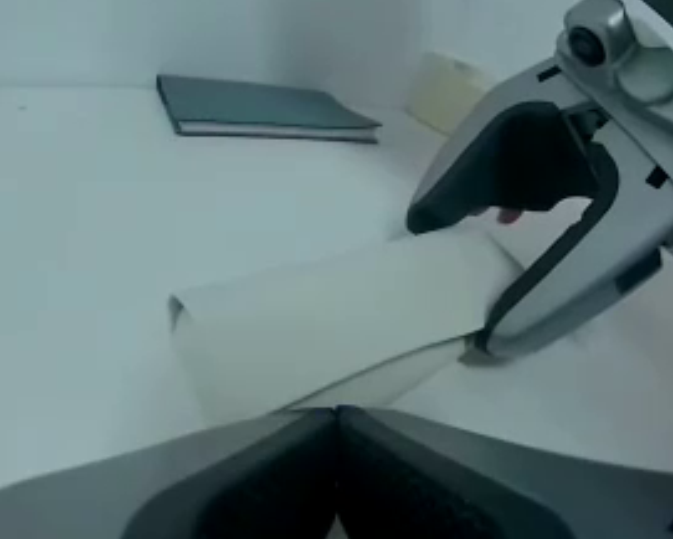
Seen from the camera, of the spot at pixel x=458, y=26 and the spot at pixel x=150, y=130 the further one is the spot at pixel x=458, y=26.
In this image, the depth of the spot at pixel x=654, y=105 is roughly 102 mm.
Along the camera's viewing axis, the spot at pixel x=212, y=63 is 400 mm out.
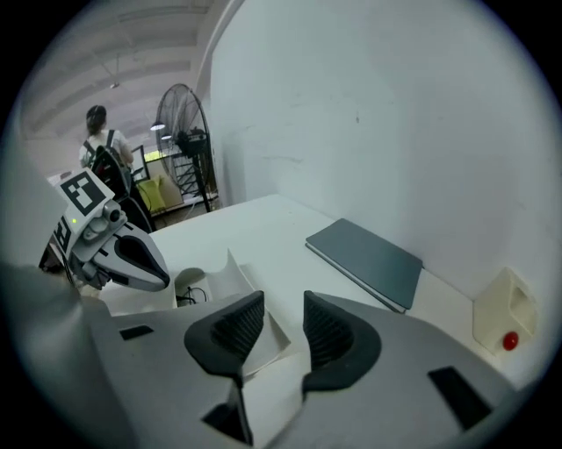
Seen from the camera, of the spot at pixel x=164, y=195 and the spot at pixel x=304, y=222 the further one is the spot at pixel x=164, y=195.
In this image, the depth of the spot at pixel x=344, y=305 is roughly 78 mm.
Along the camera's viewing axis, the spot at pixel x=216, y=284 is 200 mm out.
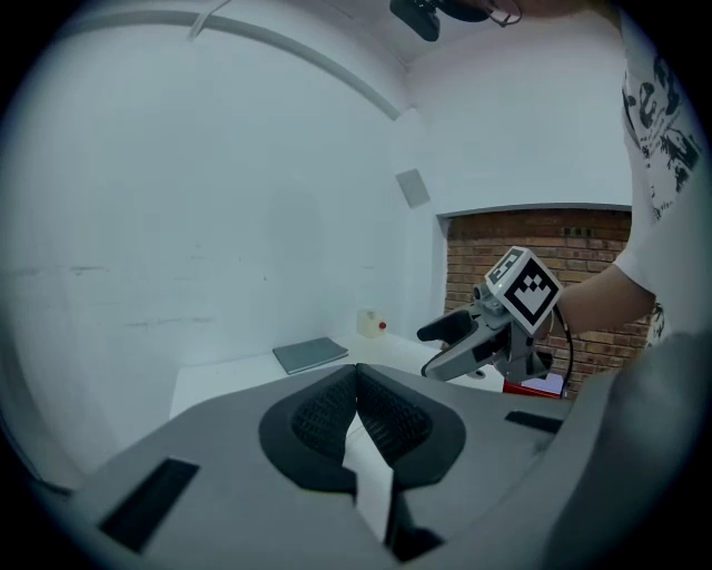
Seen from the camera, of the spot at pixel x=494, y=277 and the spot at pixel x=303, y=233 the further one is the spot at pixel x=303, y=233.
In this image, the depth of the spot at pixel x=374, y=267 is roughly 867 mm.
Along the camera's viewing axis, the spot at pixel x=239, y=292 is 463 mm out.
